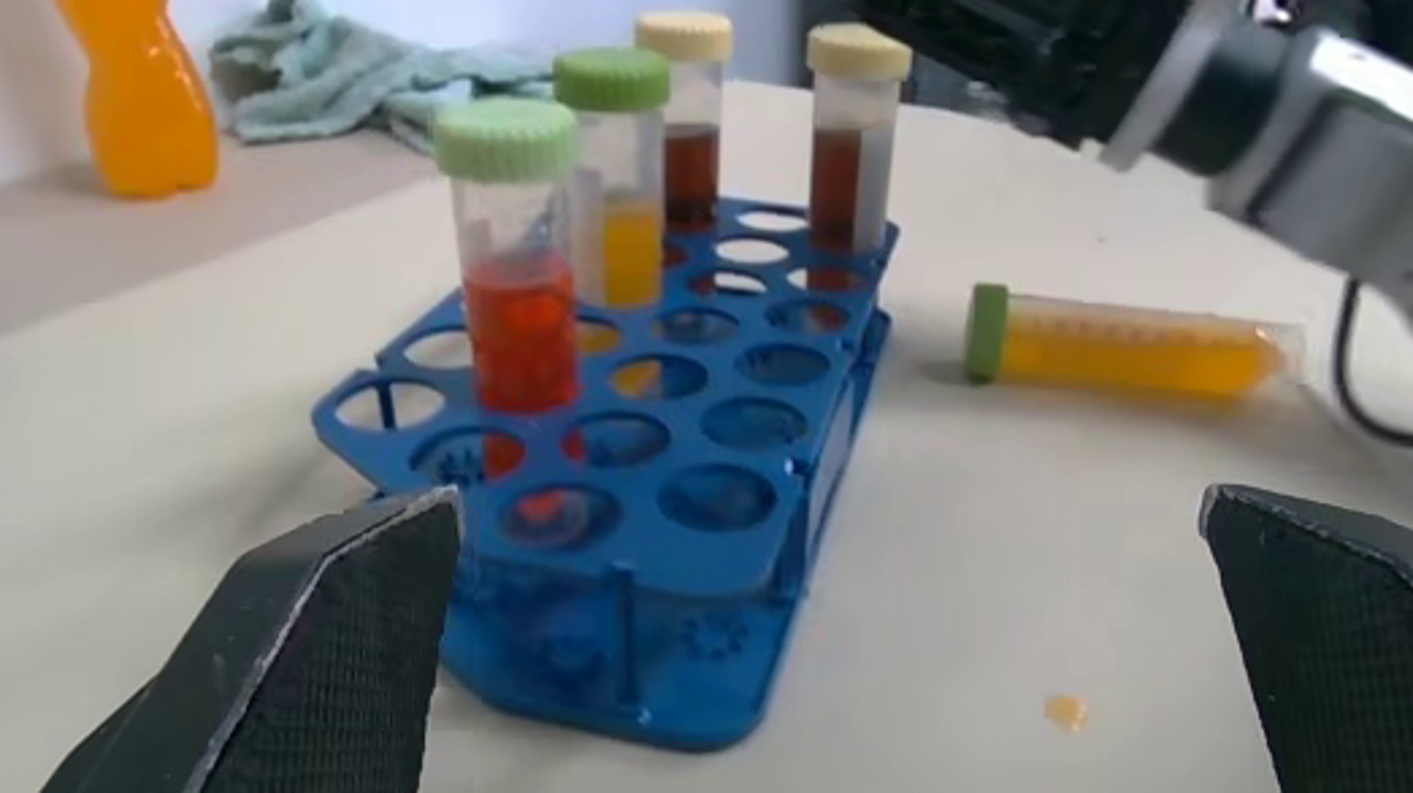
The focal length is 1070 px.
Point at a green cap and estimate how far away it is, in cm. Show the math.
Location: (496, 142)
Opposite edges: (437, 140), (575, 140)
Apparent span = 575 - 437 = 138 px
Physical span: about 3.1 cm
Depth = focal length * physical span / apparent span = 1070 * 3.1 / 138 = 24.0 cm
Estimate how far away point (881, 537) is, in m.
0.309
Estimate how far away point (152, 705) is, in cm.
6.4
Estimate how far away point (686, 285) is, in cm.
35.9
